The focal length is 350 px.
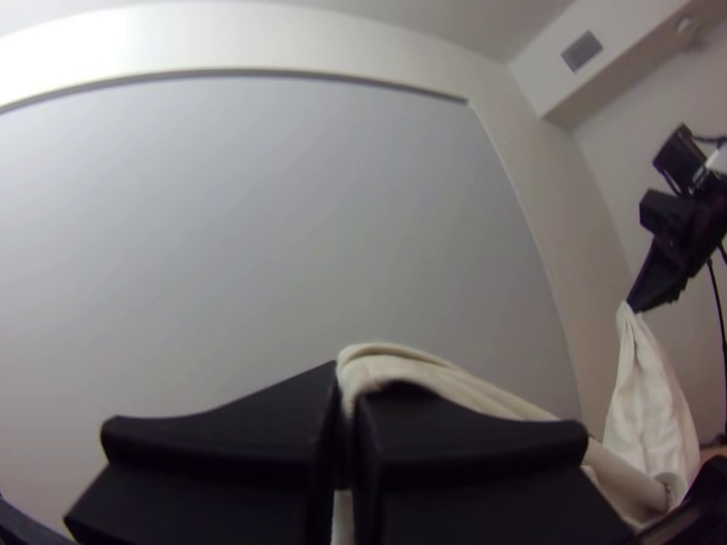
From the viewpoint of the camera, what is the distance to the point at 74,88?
55.4 centimetres

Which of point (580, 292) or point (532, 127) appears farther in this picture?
point (532, 127)

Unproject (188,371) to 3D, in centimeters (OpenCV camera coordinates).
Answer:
(-30.6, 17.5, 54.0)

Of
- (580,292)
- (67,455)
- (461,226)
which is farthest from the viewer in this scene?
(580,292)

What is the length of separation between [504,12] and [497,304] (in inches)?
51.57

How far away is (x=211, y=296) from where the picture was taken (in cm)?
60.1

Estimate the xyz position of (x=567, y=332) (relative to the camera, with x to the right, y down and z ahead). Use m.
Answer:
(0.704, 0.201, 1.035)

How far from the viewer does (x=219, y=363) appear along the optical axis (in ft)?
1.870

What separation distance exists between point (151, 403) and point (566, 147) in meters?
2.006

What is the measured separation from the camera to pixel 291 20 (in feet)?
2.974

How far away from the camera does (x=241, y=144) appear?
0.722 metres

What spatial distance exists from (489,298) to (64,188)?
1.074 metres

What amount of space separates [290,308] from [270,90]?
578 mm

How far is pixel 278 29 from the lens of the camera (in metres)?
0.870

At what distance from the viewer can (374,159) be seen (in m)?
0.877

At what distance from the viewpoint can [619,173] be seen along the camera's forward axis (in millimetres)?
1458

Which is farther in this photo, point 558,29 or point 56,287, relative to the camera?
point 558,29

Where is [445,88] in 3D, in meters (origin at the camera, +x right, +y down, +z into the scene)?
(0.312, -0.680, 1.137)

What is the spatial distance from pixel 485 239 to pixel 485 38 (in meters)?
1.076

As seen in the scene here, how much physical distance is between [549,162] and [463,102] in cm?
50.8

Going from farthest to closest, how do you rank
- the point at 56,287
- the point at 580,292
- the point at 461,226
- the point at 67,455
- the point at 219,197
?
the point at 580,292, the point at 461,226, the point at 219,197, the point at 56,287, the point at 67,455

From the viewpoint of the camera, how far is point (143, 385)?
49.6 cm

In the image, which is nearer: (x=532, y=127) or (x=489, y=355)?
(x=489, y=355)
